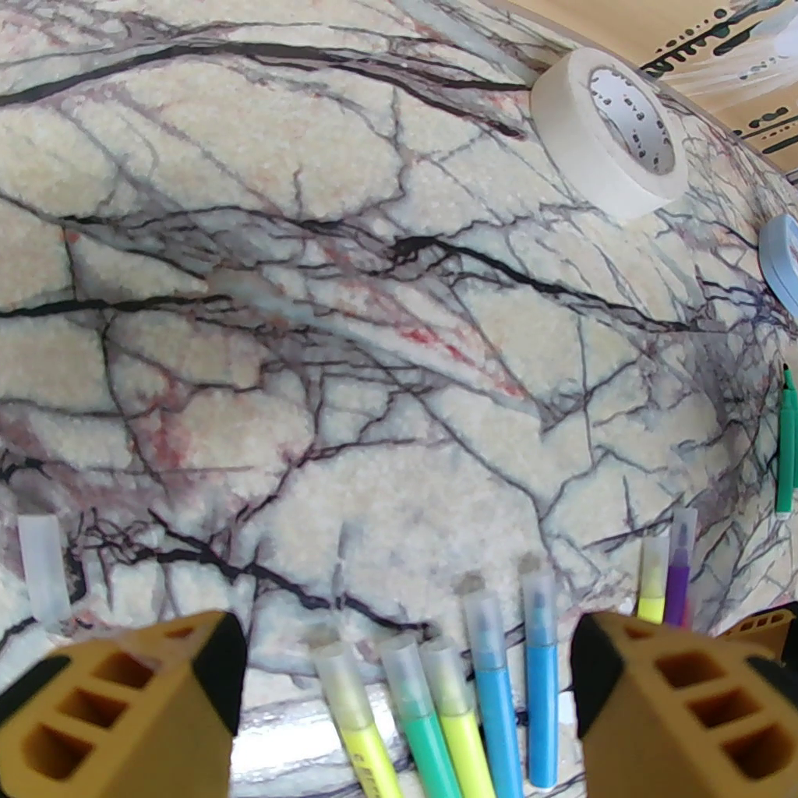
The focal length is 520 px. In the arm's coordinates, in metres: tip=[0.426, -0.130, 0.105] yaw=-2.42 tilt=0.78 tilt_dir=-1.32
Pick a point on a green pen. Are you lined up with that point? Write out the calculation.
Green pen: at (789, 444)
Where the gripper would land, going straight down: (276, 559)
Gap right in the image ≈ 0.422 m
Gap up in the image ≈ 0.042 m
Image right, in the arm's axes = (cos(yaw), sin(yaw)) = (cos(-2.42), sin(-2.42)) = (-0.751, -0.661)
Image up, in the arm's axes = (-sin(yaw), cos(yaw)) = (0.661, -0.751)
Move = gap right × image right + gap up × image up = 0.422 × (-0.751, -0.661) + 0.042 × (0.661, -0.751) = (-0.289, -0.310) m
New position = tip + move = (0.426, -0.130) + (-0.289, -0.310) = (0.137, -0.440) m
Length of the move = √((-0.289)² + (-0.310)²) = 0.424 m
Lined up (within 0.02 m)? 0.424 ≥ 0.02, so no
